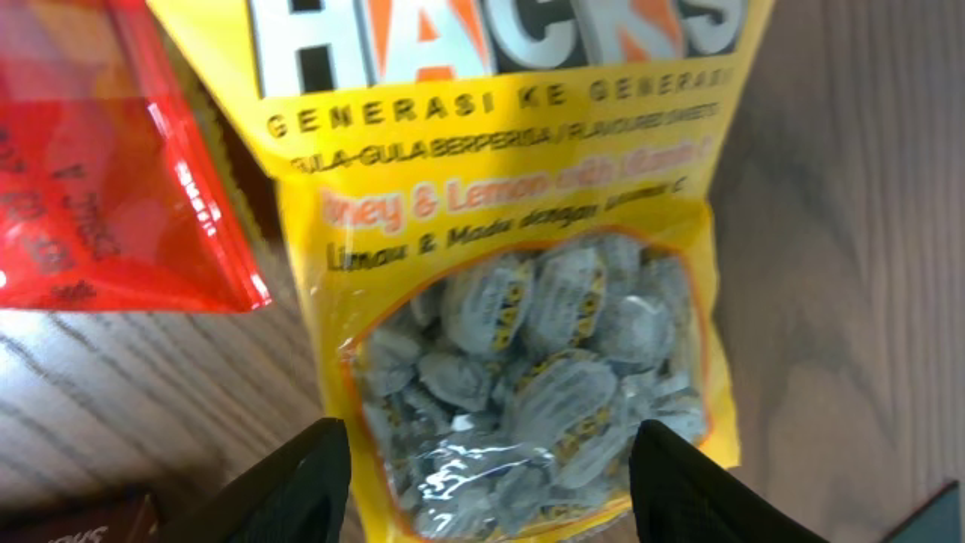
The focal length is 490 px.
Operator: If the robot shifts sideways to the camera's left, does it go away from or toward the red snack bag at <122, 236>?
Robot: toward
Operator: Which side of the red snack bag at <122, 236> do I nudge, right or left, so it ends up farther from the middle of the image?
Robot: right
